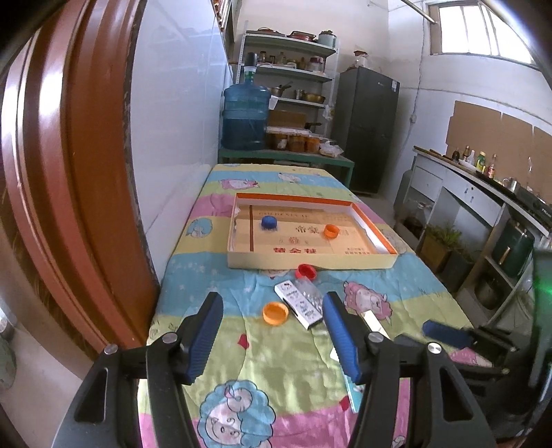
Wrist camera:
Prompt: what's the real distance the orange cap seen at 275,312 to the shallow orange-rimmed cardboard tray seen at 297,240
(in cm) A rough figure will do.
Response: 17 centimetres

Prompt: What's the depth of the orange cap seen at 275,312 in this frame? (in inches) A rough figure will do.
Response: 10 inches

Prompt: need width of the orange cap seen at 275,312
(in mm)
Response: 31 millimetres

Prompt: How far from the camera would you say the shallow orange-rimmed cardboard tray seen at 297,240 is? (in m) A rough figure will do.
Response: 0.39 metres

